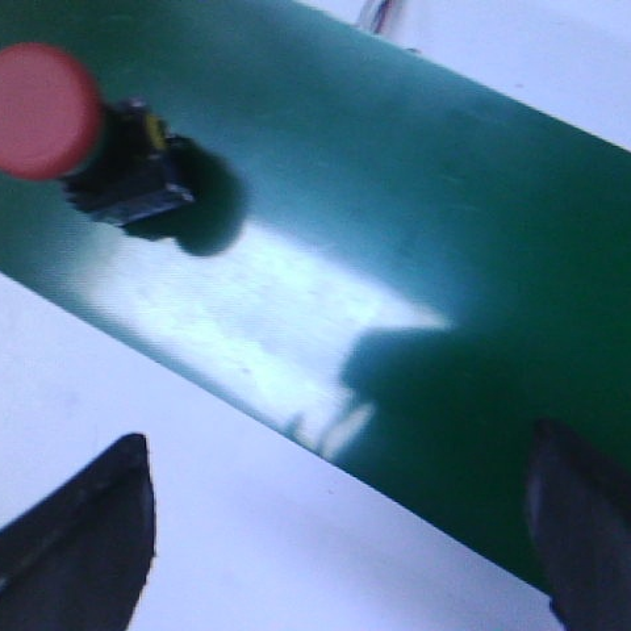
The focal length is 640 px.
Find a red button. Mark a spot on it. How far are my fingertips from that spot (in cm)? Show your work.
Where the fingertips would meet: pixel (347, 476), depth ≈ 11.7 cm
Red button: pixel (33, 111), depth ≈ 14.6 cm
Ahead = object depth − fingertip depth = 14.6 − 11.7 = 2.9 cm
Right of the fingertips ≈ -7.0 cm
Down from the fingertips ≈ -7.5 cm
Straight-line distance = √(ahead² + right² + down²) = √(2.9² + (-7.0)² + (-7.5)²) = 10.7 cm
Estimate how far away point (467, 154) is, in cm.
22.8
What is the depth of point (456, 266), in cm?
22.7
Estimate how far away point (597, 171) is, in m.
0.222
